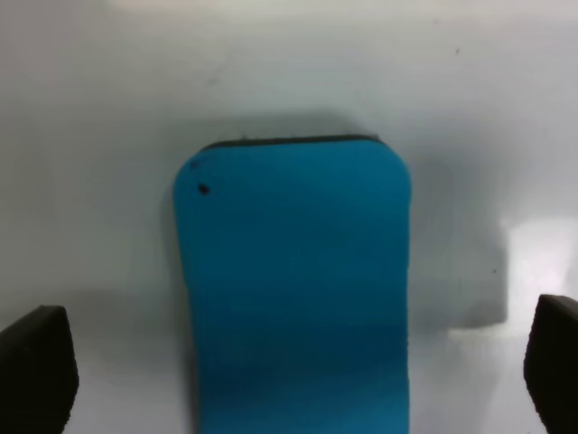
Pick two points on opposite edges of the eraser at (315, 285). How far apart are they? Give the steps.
Real size ≈ 5.3 cm
Endpoints: (187, 285), (407, 285)
Size in pixels = 407 − 187 = 220 px
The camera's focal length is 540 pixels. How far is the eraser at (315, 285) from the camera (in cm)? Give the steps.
Depth = focal length × real size ÷ size in pixels = 540 × 5.3 ÷ 220 = 13.0 cm
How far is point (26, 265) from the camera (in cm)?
13.5
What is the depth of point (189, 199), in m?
0.126
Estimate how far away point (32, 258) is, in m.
0.135
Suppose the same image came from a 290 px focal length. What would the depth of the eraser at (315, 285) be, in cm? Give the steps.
Depth = focal length × real size ÷ size in pixels = 290 × 5.3 ÷ 220 = 7.0 cm
